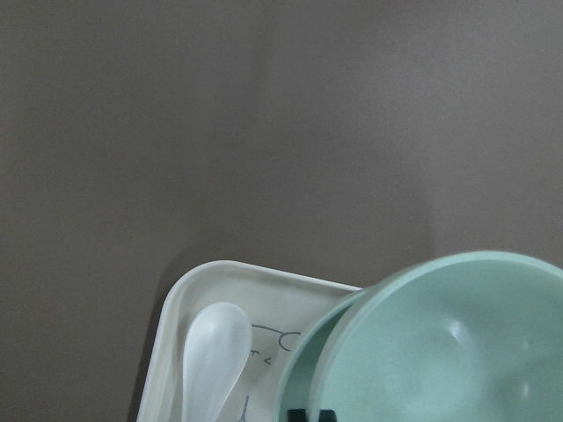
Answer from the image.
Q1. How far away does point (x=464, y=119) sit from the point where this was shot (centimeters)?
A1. Roughly 26.2 centimeters.

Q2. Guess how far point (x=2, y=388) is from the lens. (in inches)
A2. Roughly 8.9 inches.

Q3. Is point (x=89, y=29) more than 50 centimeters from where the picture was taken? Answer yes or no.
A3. No.

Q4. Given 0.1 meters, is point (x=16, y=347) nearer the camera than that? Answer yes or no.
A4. No.

